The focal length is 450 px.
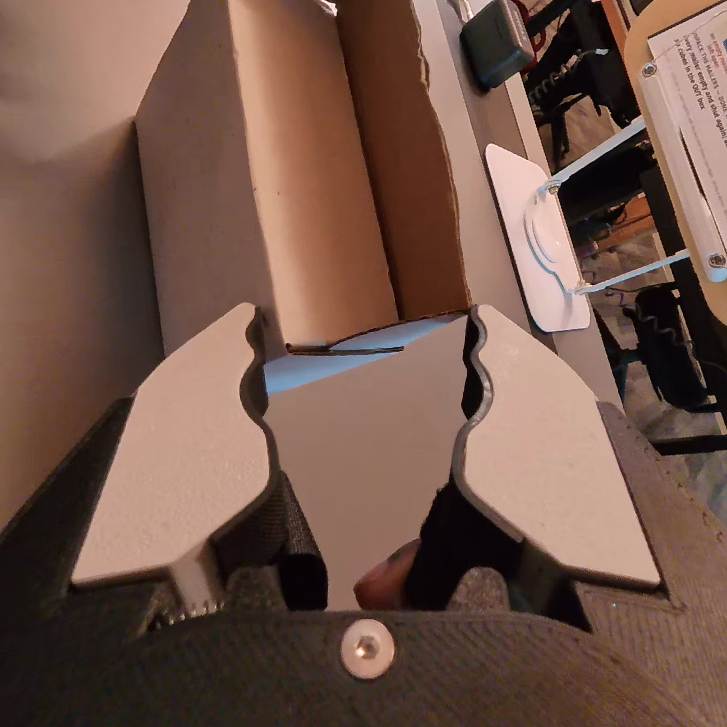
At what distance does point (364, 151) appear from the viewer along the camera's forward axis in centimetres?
17.5

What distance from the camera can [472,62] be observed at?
20.94 inches

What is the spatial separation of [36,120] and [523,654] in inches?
10.41

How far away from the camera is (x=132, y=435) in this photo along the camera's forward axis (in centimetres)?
8.3

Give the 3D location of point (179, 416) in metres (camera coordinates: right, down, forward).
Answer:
(-0.035, 0.010, 0.087)

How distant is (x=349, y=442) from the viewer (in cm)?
28.0

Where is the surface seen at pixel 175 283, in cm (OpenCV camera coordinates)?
(-8.3, -3.6, 19.8)

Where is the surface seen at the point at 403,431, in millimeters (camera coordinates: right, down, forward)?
(28, 45, 314)

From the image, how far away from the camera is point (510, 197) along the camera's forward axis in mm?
508

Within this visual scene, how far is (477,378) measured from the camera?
99mm

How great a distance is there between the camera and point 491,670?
50 mm

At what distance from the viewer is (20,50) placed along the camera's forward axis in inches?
7.90

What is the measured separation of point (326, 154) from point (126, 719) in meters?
0.162

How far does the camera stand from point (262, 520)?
7.2cm
